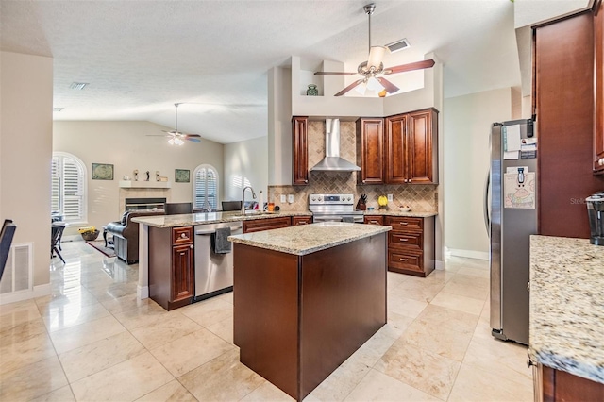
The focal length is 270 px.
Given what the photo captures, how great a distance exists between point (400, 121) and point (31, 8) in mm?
4659

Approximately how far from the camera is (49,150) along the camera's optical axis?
3.36 m

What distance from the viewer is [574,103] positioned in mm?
1760

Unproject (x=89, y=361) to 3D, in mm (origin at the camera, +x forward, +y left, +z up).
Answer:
(1945, 1528, -1155)

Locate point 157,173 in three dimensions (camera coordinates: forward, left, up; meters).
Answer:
(9.12, 4.87, 0.94)

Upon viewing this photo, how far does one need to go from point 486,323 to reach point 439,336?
592 millimetres

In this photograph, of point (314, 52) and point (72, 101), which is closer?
point (314, 52)

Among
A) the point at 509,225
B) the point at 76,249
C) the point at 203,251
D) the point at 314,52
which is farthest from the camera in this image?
the point at 76,249

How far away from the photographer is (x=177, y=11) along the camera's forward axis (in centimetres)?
291

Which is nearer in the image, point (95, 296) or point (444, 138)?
point (95, 296)

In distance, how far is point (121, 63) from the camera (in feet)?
13.2

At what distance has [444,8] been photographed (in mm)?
3107

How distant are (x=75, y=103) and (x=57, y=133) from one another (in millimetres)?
2265

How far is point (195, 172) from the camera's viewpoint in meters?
10.2

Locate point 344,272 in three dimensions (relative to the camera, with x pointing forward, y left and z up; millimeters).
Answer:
(1935, -307, -509)

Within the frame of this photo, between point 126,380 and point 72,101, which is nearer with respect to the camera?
point 126,380

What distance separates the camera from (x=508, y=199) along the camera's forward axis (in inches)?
85.6

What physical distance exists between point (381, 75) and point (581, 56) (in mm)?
1649

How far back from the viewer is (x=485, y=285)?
3.52 meters

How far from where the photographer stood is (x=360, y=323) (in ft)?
6.93

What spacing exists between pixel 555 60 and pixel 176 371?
10.9 ft

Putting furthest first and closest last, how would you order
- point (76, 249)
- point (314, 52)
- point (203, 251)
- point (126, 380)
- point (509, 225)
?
1. point (76, 249)
2. point (314, 52)
3. point (203, 251)
4. point (509, 225)
5. point (126, 380)

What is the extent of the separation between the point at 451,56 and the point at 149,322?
17.0 ft
